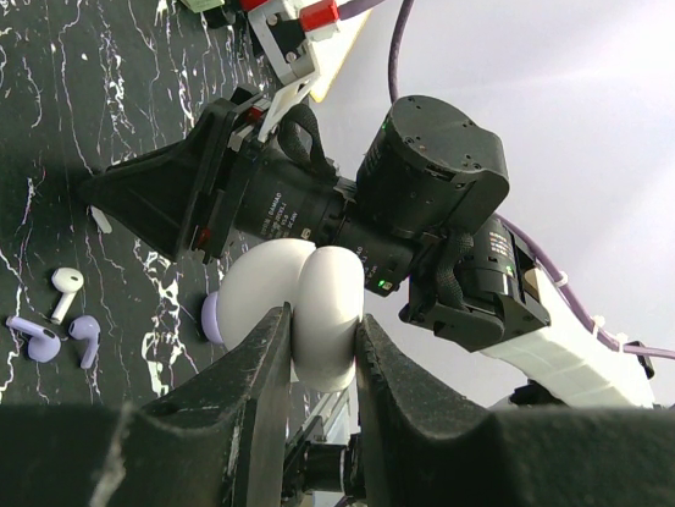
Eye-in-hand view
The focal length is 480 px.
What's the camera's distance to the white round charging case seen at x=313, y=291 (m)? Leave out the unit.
0.140
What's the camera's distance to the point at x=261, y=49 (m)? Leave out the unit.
0.608
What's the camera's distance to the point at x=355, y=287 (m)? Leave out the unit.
0.144
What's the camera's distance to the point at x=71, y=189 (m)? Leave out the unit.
0.297
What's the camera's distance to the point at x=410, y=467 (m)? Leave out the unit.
0.060
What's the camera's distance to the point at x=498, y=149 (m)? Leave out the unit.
0.242
